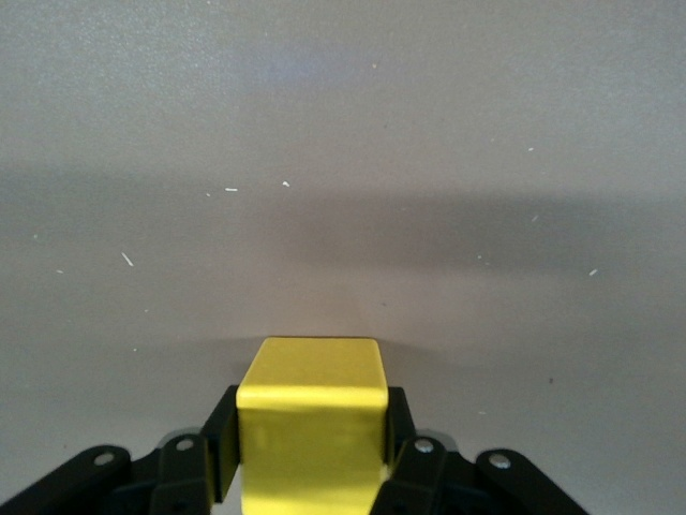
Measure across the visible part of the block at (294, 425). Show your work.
Real size ≈ 4.8 cm
Edge pixels: (238, 425), (385, 425)
Size in the image = 385 − 238 = 147 px
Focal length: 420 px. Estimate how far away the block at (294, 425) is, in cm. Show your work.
Depth = focal length × real size / size in the image = 420 × 4.8 / 147 = 13.7 cm
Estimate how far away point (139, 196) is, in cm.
16.6
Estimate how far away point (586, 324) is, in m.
0.179
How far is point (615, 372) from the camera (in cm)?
18.6
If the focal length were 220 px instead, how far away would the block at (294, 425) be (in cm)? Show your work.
Depth = focal length × real size / size in the image = 220 × 4.8 / 147 = 7.2 cm
